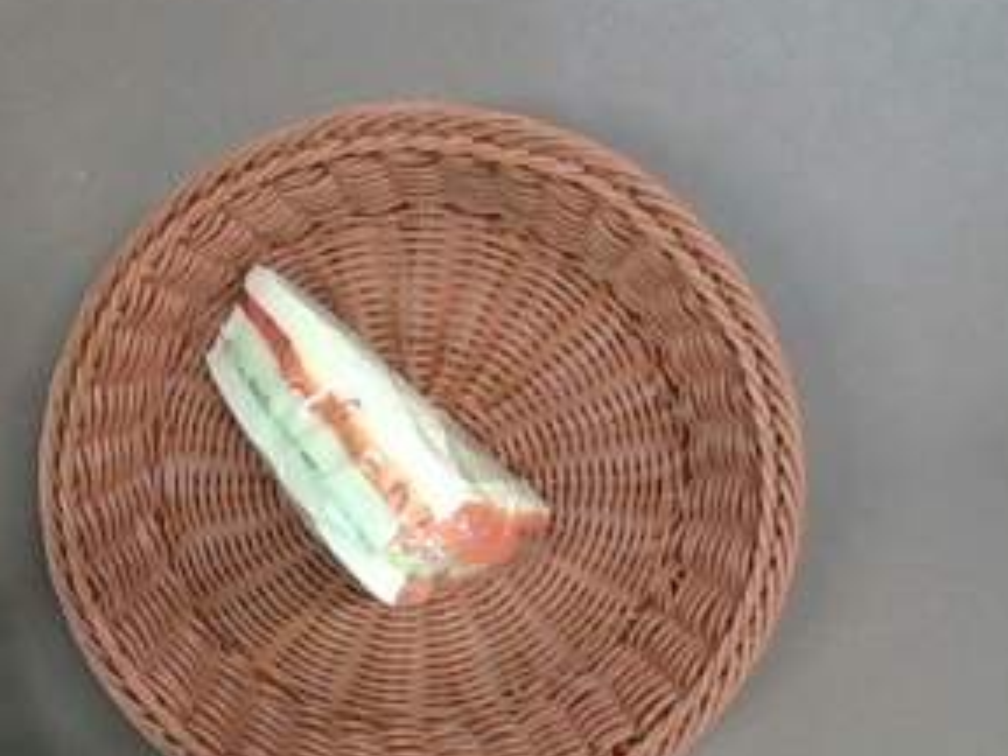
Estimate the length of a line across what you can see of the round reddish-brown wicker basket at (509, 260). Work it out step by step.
Real size: about 29.1 cm
Edge pixels: (46, 414), (795, 539)
Size in the image = sqrt((795 - 46)^2 + (539 - 414)^2) = 759 px
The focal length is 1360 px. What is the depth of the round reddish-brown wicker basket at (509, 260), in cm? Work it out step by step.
Distance = focal length * real size / size in the image = 1360 * 29.1 / 759 = 52.1 cm
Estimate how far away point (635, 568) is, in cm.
56.7
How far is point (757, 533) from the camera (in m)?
0.52
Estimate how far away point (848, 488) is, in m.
0.56
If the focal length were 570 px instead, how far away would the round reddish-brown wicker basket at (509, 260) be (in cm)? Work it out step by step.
Distance = focal length * real size / size in the image = 570 * 29.1 / 759 = 21.9 cm
